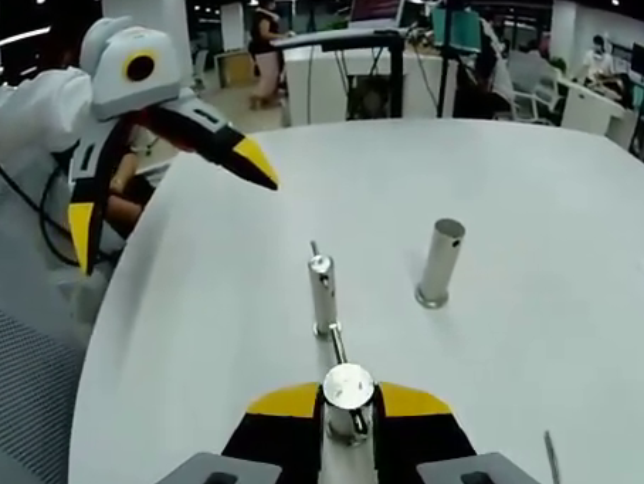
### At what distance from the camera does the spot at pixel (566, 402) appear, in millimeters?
129 millimeters

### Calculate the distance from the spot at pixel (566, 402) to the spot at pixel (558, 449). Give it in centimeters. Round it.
3 centimeters

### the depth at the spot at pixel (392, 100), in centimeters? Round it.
77 centimeters

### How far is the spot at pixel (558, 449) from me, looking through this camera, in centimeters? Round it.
11 centimeters

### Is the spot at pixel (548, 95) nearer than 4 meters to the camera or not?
yes

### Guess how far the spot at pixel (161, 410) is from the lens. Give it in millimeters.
152 millimeters

